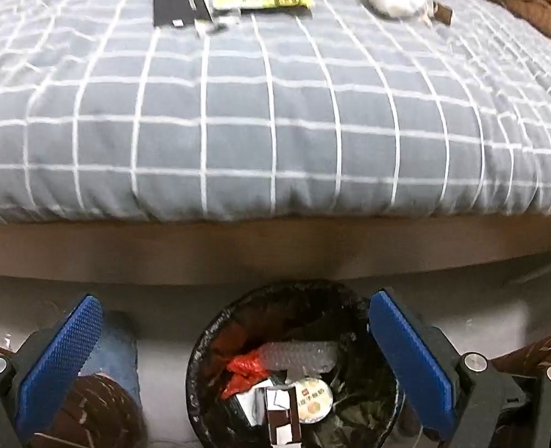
Is the bin at x=294, y=397 nearer than 10 inches to the camera or not?
no

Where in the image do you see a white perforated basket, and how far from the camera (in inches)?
not in the image

Point x=102, y=205 — depth? Report lengths in inches.
8.8 inches

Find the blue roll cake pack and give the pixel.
blue roll cake pack not found

